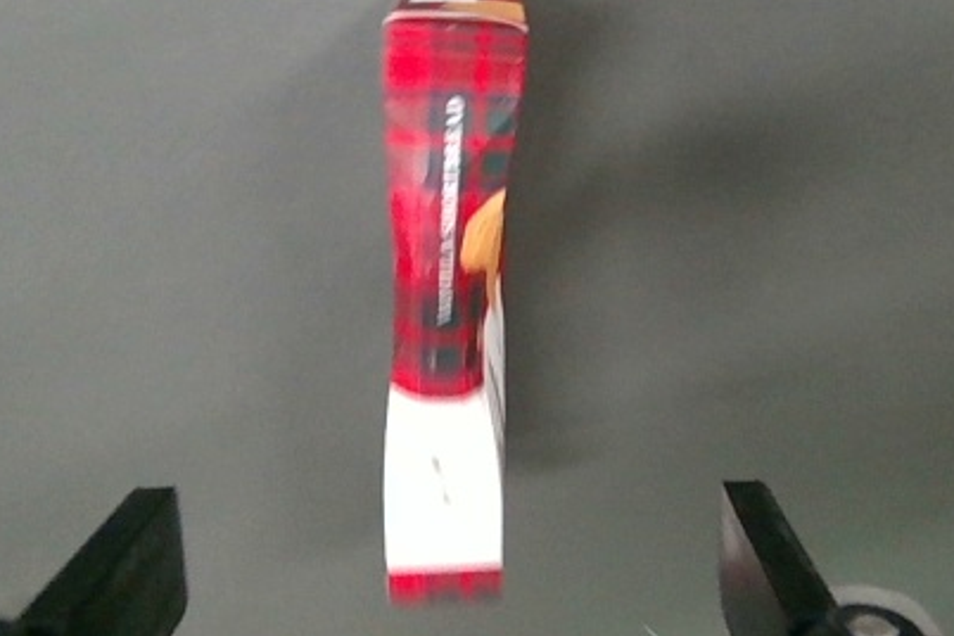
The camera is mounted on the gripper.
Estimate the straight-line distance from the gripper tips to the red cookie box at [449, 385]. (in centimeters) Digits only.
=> 13.0
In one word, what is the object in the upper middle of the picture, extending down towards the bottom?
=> Box
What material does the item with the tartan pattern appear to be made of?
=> It appears to be made of thin cardboard.
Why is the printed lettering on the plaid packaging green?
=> The printed lettering on the plaid packaging is white, not green.
